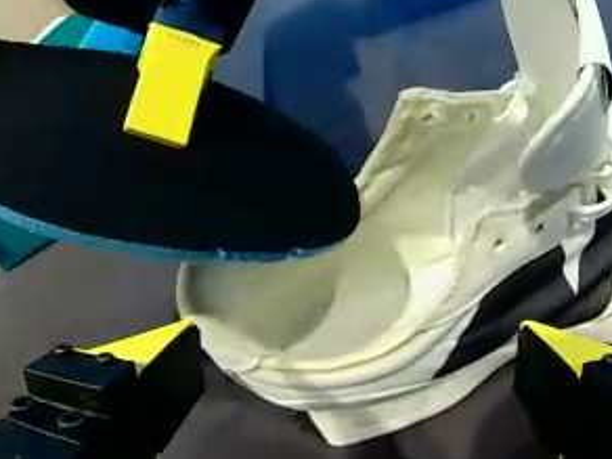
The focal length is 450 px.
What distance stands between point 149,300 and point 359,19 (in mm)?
339

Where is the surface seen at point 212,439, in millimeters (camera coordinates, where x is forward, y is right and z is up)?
(252, -60, -132)

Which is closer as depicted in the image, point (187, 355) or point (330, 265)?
point (187, 355)

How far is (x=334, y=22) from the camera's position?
442 millimetres

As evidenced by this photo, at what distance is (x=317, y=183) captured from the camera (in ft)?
0.512

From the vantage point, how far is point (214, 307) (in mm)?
157

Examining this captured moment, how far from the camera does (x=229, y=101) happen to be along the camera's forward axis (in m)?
0.165

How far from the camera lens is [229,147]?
5.77 inches

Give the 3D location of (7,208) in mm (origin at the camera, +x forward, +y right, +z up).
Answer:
(90, -73, 2)

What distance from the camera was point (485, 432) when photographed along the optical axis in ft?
0.605

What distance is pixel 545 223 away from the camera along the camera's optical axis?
0.124m

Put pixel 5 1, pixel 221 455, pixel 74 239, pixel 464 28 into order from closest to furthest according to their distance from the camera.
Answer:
pixel 74 239 → pixel 221 455 → pixel 464 28 → pixel 5 1

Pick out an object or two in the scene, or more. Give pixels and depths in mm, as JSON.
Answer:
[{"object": "insole", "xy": [51, 139], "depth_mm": 109}, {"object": "shoe", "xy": [533, 237], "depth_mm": 125}]

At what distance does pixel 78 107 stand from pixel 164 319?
0.759ft

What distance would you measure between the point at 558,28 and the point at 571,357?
90mm

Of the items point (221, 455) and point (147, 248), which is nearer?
point (147, 248)

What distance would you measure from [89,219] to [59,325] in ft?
1.184

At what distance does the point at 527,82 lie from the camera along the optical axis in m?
0.138
